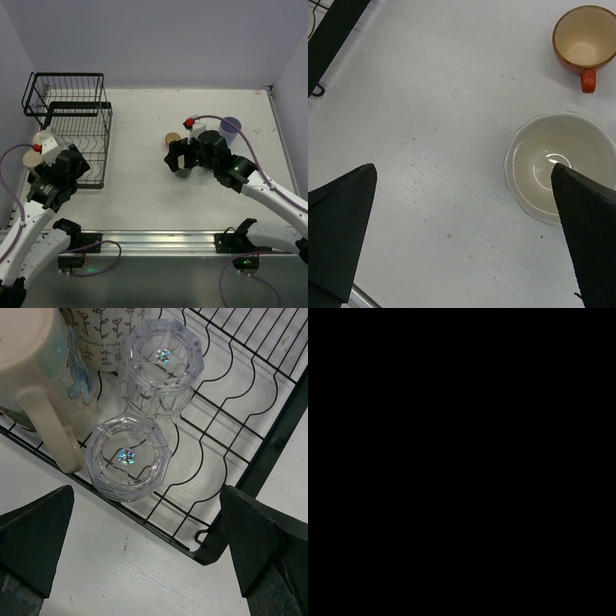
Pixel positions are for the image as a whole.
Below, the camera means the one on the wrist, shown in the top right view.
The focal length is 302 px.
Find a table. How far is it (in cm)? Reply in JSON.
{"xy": [466, 240], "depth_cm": 33.6}
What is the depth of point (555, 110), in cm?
33.6
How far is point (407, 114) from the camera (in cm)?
37.8
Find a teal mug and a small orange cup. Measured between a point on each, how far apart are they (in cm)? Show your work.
Teal mug: at (535, 151), depth ≈ 24.4 cm
Small orange cup: at (588, 40), depth ≈ 32.4 cm
Gap in the image plane ≈ 13.8 cm
Depth gap = 32.4 - 24.4 = 8.0 cm
Straight-line distance = √(gap in the image plane² + depth gap²) = √(13.8² + 8.0²) = 16.0 cm
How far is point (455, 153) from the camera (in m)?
0.356
